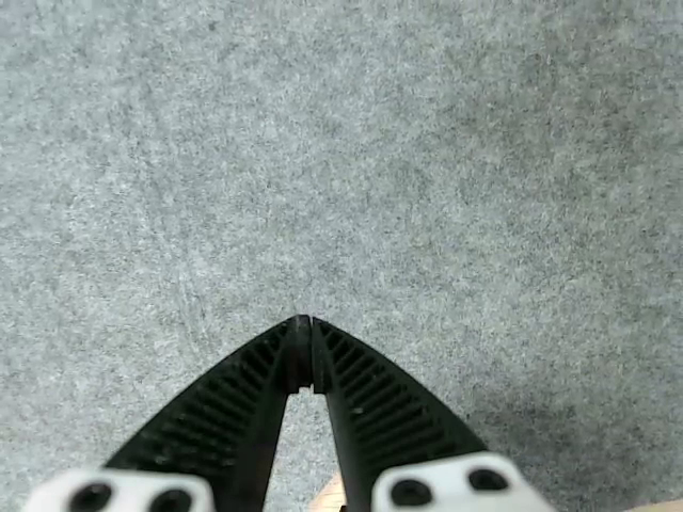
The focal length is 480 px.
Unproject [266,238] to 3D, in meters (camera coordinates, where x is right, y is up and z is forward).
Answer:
(-0.031, 0.006, 0.237)

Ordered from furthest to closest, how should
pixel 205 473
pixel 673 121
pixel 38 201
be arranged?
pixel 38 201 > pixel 673 121 > pixel 205 473

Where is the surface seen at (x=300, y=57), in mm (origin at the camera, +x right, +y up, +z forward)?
(-13, 89, 224)

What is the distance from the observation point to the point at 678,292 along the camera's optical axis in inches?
8.68

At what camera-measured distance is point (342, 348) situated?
0.118 metres

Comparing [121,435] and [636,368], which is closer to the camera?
[636,368]

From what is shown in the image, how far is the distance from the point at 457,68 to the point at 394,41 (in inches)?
1.21

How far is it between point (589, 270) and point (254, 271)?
0.157 m

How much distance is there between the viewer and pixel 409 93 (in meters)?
0.222

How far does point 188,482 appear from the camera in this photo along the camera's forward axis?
7.4cm

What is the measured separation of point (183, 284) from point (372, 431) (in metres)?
0.176

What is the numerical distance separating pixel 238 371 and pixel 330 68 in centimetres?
16.1

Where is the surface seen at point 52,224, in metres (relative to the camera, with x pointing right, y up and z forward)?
(-0.139, 0.013, 0.246)

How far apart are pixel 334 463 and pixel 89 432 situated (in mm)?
132

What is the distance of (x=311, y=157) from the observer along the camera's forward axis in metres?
0.230

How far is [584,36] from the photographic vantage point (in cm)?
21.2

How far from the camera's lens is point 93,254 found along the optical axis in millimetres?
246

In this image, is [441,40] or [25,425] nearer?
[441,40]

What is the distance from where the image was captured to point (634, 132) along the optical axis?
0.704 ft

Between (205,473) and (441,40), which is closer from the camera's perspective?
(205,473)

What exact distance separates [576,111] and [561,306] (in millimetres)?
88

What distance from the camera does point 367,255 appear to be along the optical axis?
234 millimetres

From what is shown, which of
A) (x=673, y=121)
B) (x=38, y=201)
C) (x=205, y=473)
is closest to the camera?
(x=205, y=473)
